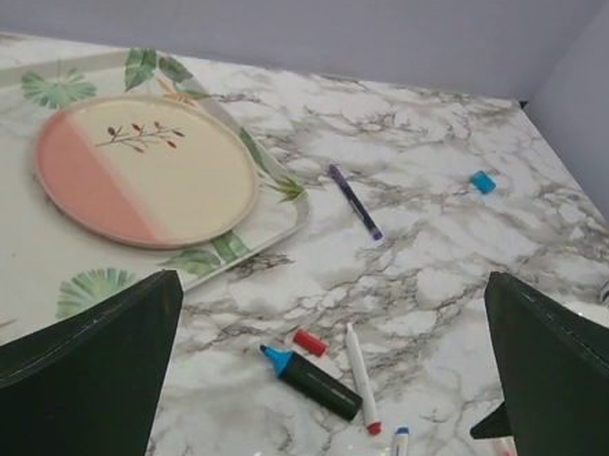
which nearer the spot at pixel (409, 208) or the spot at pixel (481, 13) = the spot at pixel (409, 208)
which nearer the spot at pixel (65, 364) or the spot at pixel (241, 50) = the spot at pixel (65, 364)
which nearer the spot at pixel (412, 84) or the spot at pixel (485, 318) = the spot at pixel (485, 318)
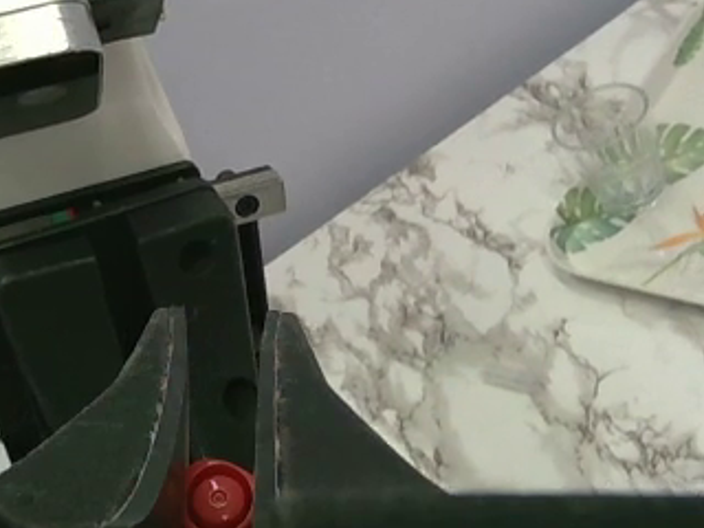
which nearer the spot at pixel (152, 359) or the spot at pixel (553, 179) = the spot at pixel (152, 359)
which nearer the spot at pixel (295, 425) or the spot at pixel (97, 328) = the spot at pixel (295, 425)
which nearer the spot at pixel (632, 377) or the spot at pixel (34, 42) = the spot at pixel (34, 42)
